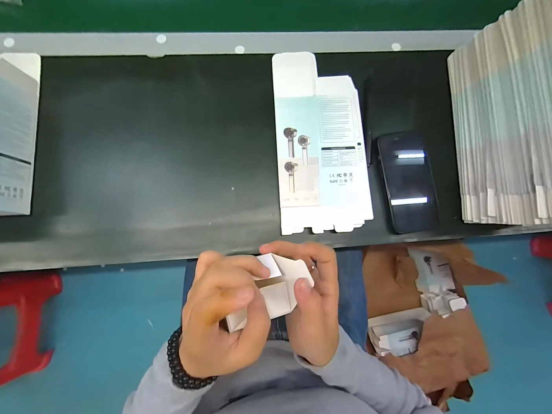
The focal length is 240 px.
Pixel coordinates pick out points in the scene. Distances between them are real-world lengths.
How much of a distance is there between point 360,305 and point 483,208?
288 millimetres

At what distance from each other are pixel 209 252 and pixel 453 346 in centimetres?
116.8

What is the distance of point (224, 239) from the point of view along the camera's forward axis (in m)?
0.33

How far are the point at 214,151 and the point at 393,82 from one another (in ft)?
1.01

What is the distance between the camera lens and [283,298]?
21.7cm

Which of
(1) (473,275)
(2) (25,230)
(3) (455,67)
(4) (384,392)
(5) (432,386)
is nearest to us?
(4) (384,392)

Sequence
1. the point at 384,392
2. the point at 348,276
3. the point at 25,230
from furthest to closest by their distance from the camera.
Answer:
the point at 348,276
the point at 25,230
the point at 384,392

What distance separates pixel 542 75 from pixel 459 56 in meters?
0.12

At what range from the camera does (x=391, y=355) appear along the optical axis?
0.87 m

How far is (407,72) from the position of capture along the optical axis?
0.39m

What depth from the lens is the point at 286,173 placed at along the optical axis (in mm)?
330

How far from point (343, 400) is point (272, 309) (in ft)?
0.43

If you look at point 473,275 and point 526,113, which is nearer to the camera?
point 526,113

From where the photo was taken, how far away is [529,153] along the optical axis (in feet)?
0.91

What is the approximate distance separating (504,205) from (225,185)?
0.37 meters

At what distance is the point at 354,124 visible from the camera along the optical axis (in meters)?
0.34

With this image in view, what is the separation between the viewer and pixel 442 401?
0.89m

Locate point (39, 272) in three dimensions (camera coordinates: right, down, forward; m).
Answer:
(-0.888, 0.247, 0.882)

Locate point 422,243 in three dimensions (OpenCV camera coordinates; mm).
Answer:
(545, 135, 875)

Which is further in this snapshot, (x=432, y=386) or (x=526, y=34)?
(x=432, y=386)

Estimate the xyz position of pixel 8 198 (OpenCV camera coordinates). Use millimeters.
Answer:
(-326, -10, 286)

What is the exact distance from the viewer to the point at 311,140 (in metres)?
0.34

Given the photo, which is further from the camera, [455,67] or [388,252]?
[388,252]
